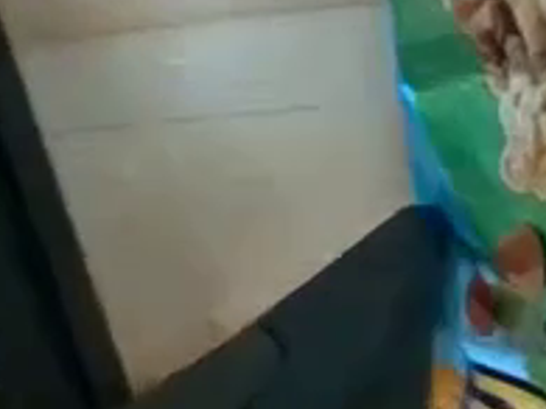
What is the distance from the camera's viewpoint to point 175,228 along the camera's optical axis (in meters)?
0.128

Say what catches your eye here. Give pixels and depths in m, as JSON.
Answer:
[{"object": "green-tan bar", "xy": [539, 65], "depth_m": 0.084}]

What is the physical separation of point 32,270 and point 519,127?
6.5 cm

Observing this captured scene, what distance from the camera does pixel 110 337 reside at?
137 millimetres

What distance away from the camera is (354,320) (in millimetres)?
77

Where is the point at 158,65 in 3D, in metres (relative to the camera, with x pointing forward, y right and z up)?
(0.118, -0.014, 0.017)

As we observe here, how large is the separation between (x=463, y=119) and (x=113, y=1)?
4.9cm

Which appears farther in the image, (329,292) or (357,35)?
(357,35)

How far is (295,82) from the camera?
4.42 inches

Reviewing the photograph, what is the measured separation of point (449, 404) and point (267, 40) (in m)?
0.048

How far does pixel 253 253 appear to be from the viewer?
0.125 metres

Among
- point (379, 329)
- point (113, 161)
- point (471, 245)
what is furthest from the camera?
point (113, 161)

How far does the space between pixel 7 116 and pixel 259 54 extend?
0.031m

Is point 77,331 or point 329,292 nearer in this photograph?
point 329,292

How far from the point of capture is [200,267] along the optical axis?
12.9 centimetres

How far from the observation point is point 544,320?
98 mm

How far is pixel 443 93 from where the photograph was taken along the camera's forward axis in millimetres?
89

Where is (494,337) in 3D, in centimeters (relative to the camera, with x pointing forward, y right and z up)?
(10.0, 2.4, -1.5)
